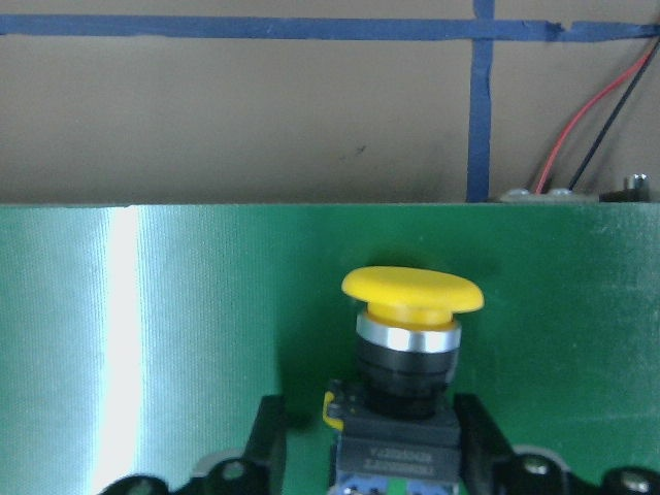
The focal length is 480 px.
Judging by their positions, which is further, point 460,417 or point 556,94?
point 556,94

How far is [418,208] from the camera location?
0.514 ft

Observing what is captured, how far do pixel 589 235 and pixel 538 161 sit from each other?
0.264 feet

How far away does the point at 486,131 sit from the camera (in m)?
0.23

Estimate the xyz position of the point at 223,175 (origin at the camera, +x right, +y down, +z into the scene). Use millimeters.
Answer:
(-52, -35, 229)

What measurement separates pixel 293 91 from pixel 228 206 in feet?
0.31

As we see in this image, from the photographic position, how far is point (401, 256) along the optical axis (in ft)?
0.52

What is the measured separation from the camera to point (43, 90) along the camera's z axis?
0.751 ft

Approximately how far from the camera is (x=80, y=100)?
229mm

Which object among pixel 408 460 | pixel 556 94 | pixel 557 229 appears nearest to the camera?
pixel 408 460

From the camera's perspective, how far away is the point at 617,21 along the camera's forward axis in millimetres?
223

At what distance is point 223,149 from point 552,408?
17.5 cm

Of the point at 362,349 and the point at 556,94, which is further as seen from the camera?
the point at 556,94

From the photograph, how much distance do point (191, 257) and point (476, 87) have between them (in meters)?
0.15

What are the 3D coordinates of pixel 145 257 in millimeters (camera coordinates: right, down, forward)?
(-62, 3, 160)

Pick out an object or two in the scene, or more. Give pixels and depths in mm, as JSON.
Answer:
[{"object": "yellow mushroom-capped push-button switch", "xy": [411, 290], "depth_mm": 137}]

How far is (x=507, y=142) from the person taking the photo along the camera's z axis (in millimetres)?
226

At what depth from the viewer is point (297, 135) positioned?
0.23 metres
